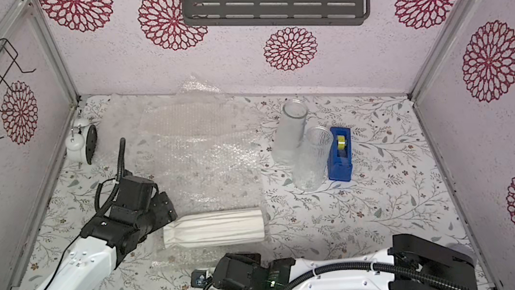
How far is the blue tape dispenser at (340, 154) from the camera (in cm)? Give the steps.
True span: about 15.2 cm
Edges: (340, 127), (340, 180)
Span in the image = 180 - 127 = 53 px
Focal length: about 360 px
Distance from the camera = focal length * true span / span in the image = 360 * 15.2 / 53 = 103.2 cm
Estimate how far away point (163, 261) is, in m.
0.880
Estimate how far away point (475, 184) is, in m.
0.999
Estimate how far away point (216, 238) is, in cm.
85.3
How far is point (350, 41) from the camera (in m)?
1.126
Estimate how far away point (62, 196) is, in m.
0.996
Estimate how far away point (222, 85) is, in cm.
125.5
